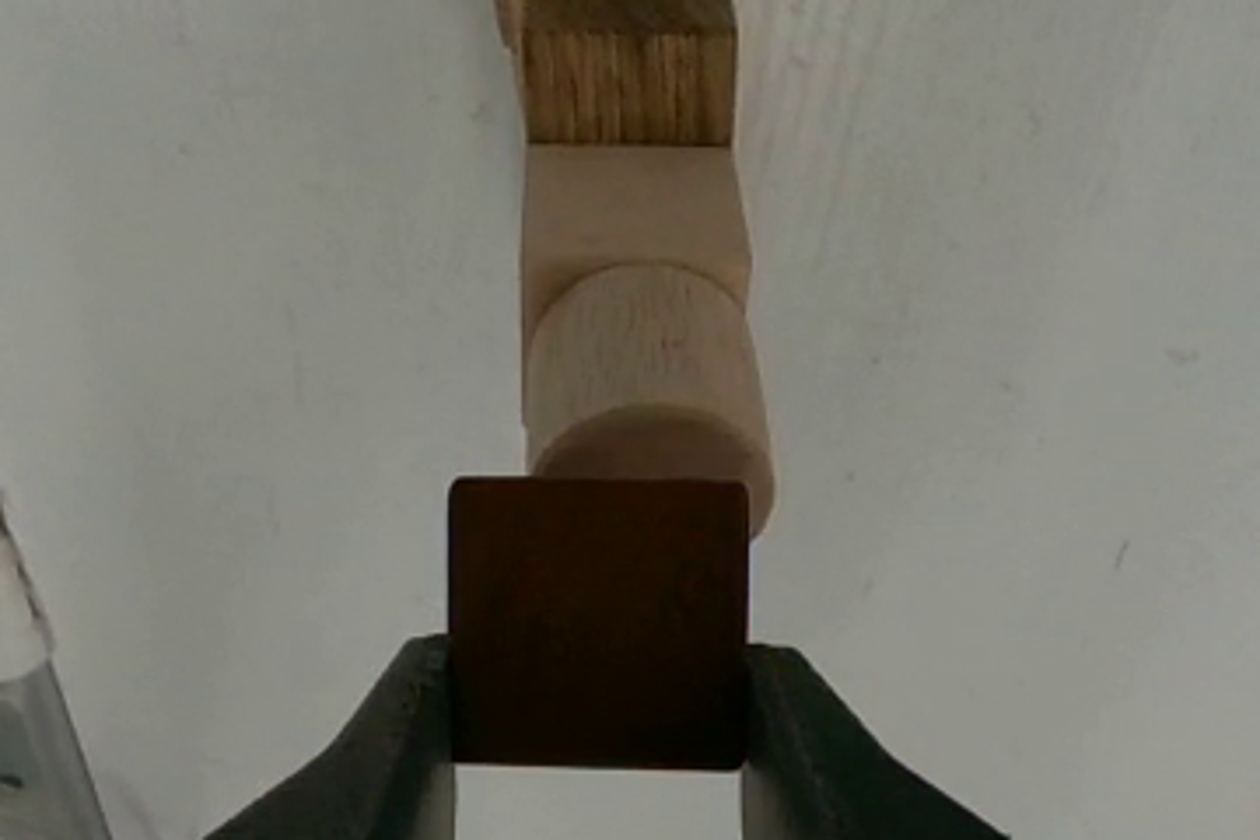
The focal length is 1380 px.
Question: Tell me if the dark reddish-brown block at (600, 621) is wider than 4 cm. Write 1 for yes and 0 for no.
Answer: 0

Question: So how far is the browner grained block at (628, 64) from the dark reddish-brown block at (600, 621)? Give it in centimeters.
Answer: About 8.9 cm.

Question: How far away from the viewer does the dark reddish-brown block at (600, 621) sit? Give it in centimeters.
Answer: The depth is 13.4 cm.

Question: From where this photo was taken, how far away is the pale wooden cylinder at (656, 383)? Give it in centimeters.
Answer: Somewhere near 15.6 cm.

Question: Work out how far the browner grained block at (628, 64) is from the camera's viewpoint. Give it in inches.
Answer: Approximately 7.4 in.

